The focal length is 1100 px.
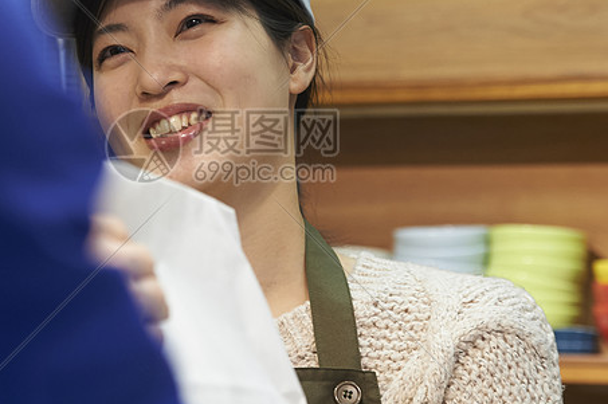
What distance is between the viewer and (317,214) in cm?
229

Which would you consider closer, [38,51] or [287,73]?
[38,51]

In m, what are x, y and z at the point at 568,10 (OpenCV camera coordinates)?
(0.50, -0.37, 2.13)

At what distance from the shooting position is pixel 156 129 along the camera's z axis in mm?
1067

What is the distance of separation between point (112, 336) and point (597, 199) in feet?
6.35

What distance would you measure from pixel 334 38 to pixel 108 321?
1875 millimetres

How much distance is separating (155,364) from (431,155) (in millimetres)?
1947

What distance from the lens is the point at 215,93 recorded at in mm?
1061

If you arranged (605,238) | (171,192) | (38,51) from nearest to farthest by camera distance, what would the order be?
(38,51) < (171,192) < (605,238)

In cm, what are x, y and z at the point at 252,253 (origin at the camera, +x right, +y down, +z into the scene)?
(-5, 5, 115)

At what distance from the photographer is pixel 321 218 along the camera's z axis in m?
2.31

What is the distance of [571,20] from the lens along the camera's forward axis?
2125 mm

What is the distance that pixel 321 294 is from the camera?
1.12 metres

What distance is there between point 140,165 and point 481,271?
1061mm

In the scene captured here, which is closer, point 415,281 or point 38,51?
point 38,51

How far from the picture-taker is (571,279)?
2.01 meters

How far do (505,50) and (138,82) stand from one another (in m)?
1.24

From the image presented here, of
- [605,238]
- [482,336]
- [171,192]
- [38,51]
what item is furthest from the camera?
[605,238]

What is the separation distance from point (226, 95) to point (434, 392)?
0.34m

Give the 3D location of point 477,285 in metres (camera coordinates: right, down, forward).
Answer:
(0.17, 0.08, 1.10)

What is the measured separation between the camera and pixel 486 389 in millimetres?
1001

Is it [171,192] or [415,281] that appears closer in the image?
[171,192]

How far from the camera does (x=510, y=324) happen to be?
3.39ft
